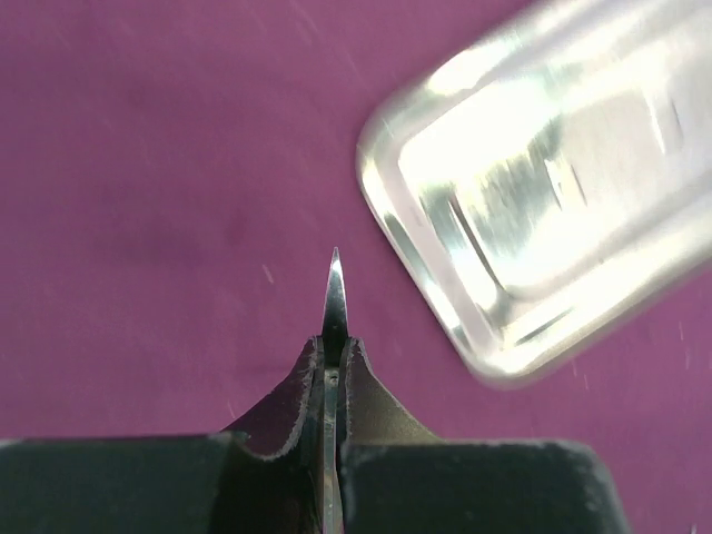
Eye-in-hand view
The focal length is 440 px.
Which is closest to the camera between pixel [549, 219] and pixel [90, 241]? Pixel [90, 241]
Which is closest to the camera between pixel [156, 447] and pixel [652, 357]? Pixel [156, 447]
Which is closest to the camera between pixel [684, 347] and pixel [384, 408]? Pixel [384, 408]
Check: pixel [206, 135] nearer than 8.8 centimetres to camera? No
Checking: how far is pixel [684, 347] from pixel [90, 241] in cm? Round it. 34 centimetres
